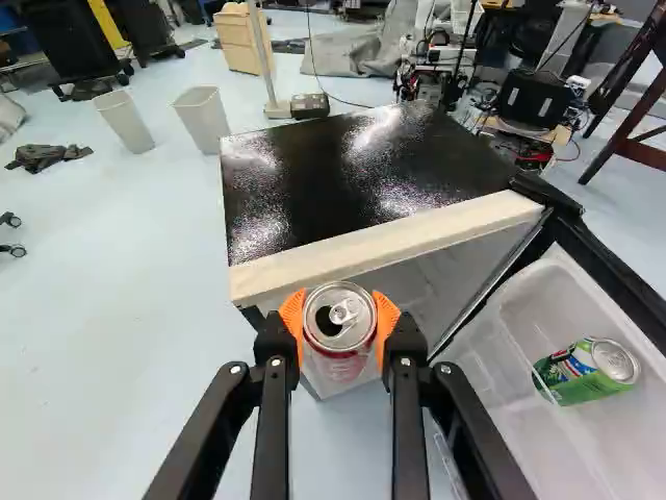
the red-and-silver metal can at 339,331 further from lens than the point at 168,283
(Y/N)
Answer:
N
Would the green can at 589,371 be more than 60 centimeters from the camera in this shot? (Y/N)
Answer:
N
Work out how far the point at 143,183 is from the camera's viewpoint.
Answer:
179 centimeters
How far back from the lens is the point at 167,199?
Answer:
167 centimeters
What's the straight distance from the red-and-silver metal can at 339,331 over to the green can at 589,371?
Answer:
31 centimeters
